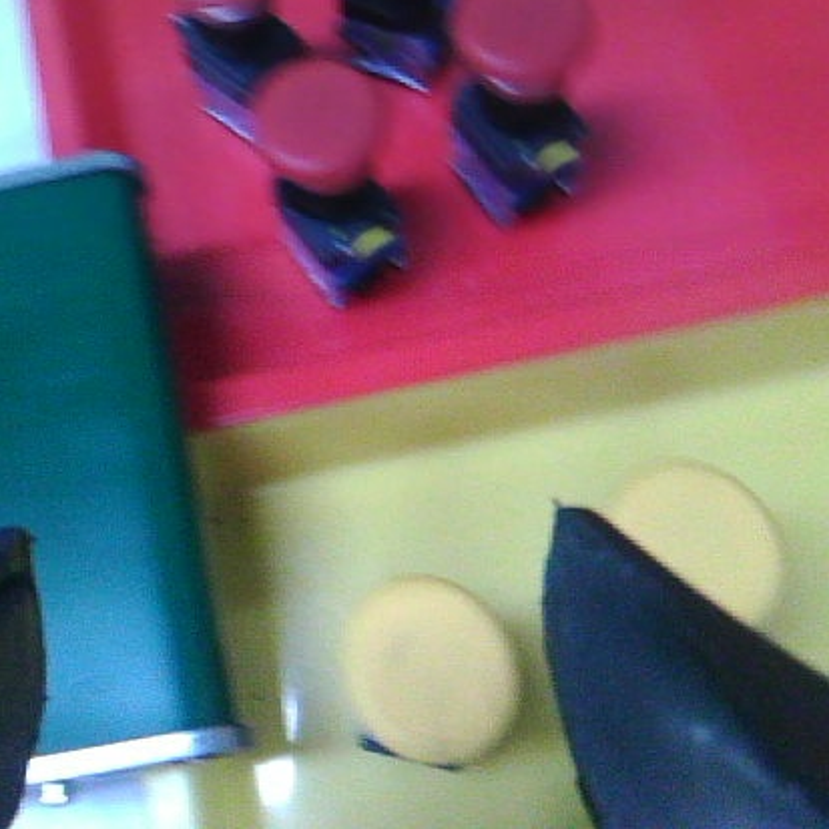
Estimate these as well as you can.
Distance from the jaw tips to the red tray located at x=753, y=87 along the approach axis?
262 mm

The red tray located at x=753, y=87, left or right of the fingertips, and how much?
162 mm to the right

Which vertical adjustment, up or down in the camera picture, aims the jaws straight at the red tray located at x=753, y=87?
up

